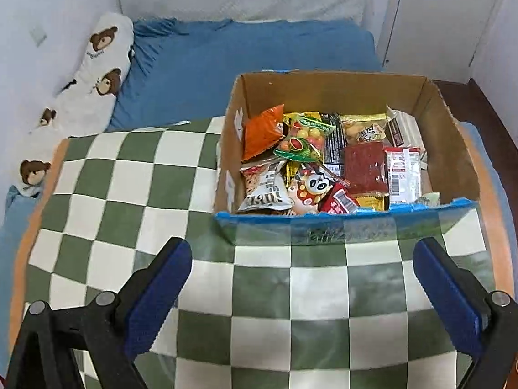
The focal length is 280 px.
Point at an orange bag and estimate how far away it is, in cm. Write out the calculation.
Location: (262, 135)
Edge pixels: (243, 132), (282, 133)
Span in the image = √((282 − 243)² + (133 − 132)²) = 39 px
Actual span ≈ 6.4 cm
Depth = focal length × actual span ÷ span in the image = 280 × 6.4 ÷ 39 = 45.9 cm
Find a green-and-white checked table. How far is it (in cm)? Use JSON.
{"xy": [125, 195], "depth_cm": 38.9}
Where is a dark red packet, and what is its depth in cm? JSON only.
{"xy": [365, 165], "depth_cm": 40.0}
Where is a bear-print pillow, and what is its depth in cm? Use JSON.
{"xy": [89, 85], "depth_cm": 95.9}
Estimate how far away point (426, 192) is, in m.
0.429
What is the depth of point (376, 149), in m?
0.410
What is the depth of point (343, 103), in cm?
48.6
